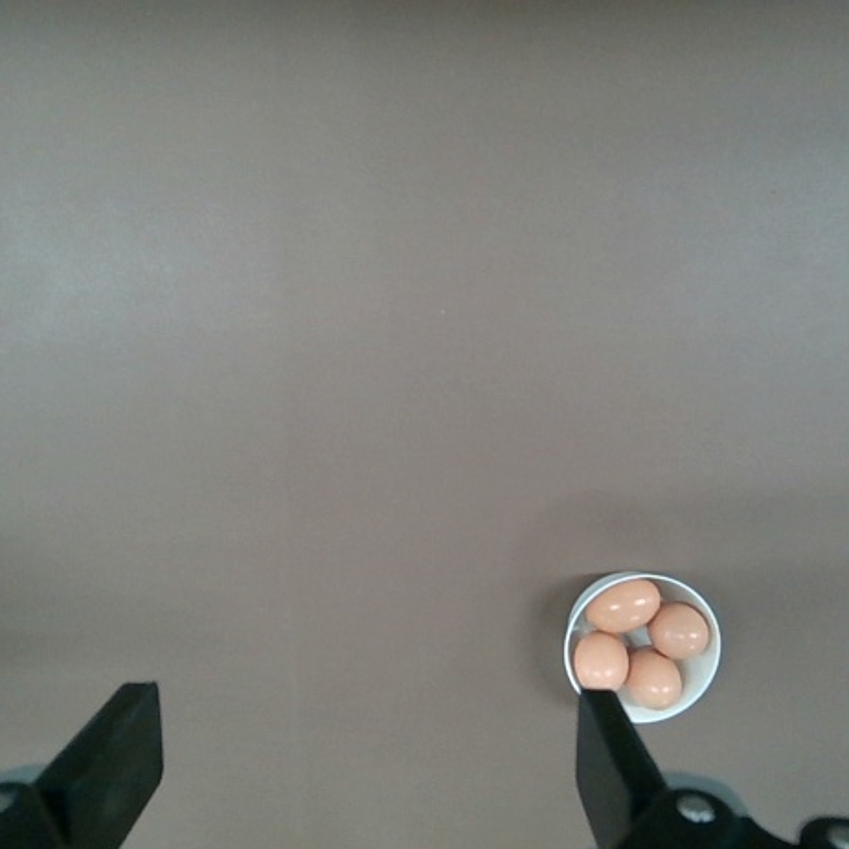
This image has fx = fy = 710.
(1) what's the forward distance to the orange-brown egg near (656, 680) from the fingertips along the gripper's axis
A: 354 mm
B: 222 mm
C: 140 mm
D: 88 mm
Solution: A
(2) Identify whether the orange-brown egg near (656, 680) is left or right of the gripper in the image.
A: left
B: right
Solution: B
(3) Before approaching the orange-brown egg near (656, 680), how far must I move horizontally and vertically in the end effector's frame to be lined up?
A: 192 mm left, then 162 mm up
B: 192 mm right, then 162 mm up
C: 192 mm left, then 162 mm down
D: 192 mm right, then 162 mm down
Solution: D
